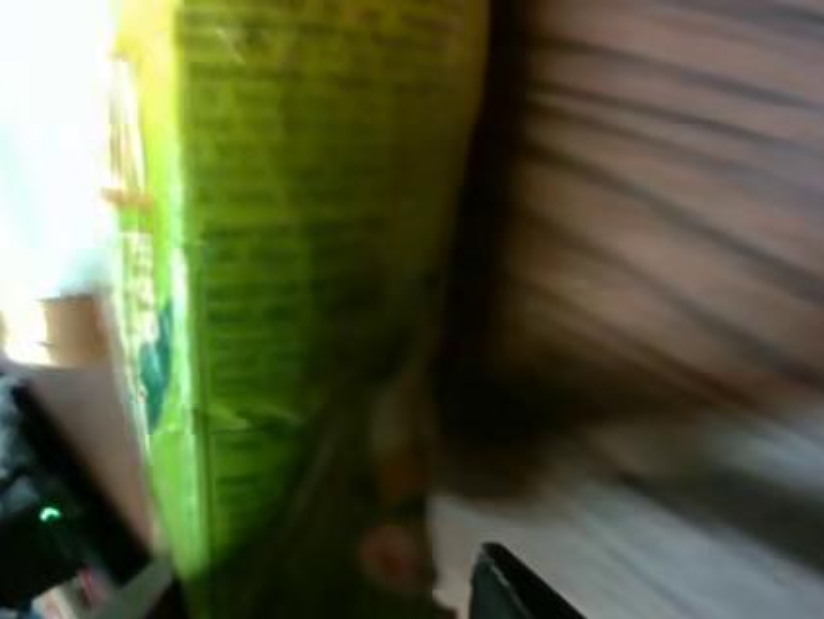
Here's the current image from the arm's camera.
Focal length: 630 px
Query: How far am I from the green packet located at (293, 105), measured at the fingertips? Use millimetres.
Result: 67 mm
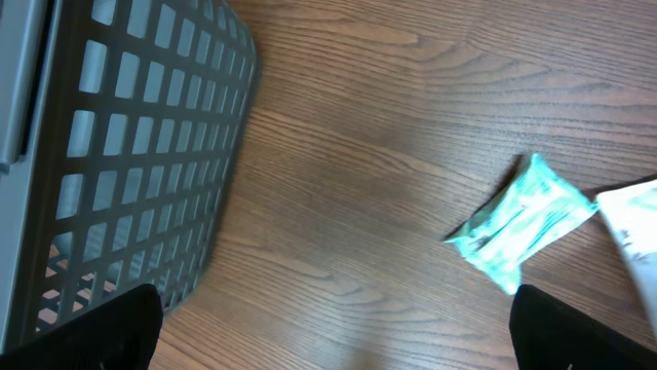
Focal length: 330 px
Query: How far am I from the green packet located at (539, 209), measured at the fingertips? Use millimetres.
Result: 300 mm
